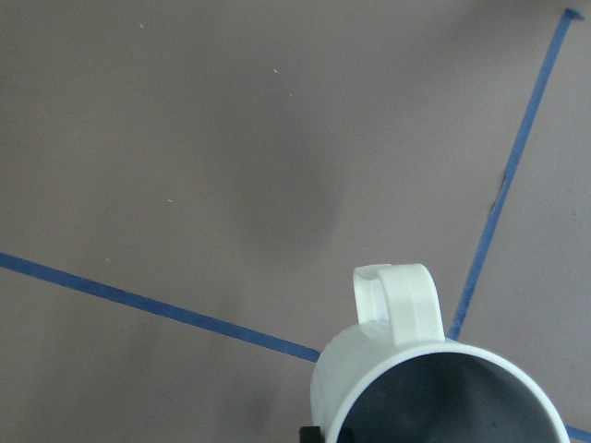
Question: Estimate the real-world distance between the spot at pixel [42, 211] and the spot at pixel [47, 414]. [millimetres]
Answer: 150

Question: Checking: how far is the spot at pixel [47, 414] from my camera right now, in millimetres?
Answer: 315

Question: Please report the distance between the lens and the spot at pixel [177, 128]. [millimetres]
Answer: 313

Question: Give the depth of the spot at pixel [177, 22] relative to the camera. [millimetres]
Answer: 307

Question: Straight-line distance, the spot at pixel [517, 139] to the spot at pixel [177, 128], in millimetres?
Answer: 276

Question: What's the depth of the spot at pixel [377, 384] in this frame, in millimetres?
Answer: 208

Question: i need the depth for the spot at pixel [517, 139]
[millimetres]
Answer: 360

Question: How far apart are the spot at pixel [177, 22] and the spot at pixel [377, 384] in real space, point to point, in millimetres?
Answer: 273

